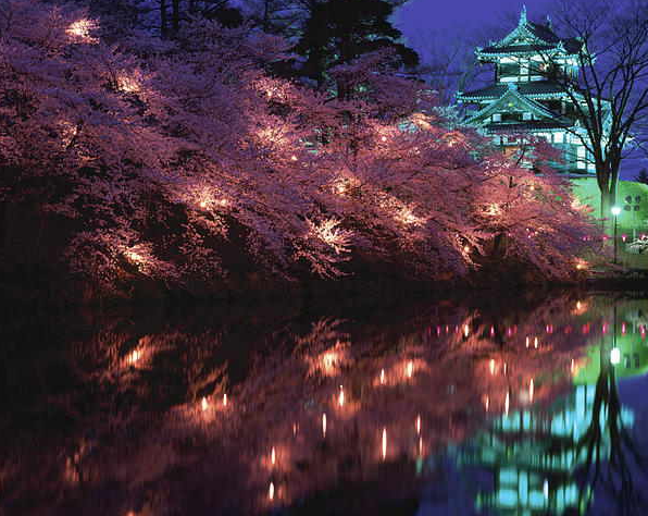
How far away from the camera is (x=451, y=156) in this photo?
1337 inches

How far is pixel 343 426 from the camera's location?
7.04 m

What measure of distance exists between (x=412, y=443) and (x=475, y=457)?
62 centimetres

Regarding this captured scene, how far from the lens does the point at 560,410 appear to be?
7.96 metres

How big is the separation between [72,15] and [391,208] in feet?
39.7

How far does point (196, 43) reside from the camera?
3373cm

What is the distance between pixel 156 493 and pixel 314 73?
1276 inches

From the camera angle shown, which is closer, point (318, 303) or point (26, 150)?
point (26, 150)

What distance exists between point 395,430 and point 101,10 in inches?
1267

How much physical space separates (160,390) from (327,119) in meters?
25.2

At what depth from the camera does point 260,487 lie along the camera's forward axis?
16.8ft

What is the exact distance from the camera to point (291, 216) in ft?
86.1

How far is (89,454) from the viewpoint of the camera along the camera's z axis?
5.97 m

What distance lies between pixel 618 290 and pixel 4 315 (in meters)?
29.7

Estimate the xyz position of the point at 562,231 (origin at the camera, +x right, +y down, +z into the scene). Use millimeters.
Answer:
(10175, -1124, 39259)

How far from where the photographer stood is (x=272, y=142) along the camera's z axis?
28.0 meters

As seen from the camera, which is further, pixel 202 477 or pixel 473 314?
pixel 473 314

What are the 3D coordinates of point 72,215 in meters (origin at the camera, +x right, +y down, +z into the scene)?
(-6.24, -1.06, 22.67)

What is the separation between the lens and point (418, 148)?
3304 centimetres

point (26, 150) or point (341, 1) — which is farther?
point (341, 1)

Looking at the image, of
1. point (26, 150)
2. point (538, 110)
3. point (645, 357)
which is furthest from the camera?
point (538, 110)

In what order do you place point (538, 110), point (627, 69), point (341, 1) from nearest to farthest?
point (341, 1) < point (627, 69) < point (538, 110)

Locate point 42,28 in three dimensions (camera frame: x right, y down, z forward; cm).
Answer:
(-728, -592, 2392)
